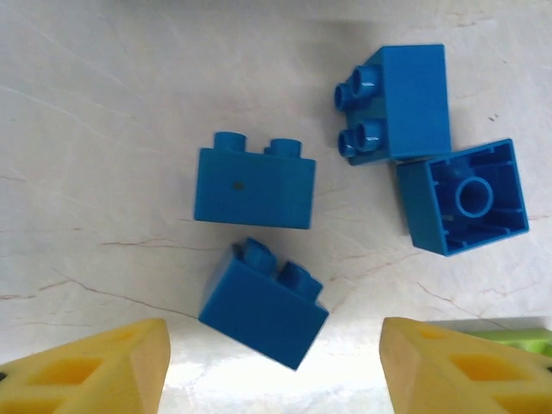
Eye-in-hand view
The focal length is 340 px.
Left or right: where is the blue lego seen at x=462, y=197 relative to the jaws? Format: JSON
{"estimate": "right"}

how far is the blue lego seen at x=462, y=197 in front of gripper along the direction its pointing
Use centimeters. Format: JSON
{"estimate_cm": 3.7}

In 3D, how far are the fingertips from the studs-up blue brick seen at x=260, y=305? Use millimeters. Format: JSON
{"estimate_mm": 10}

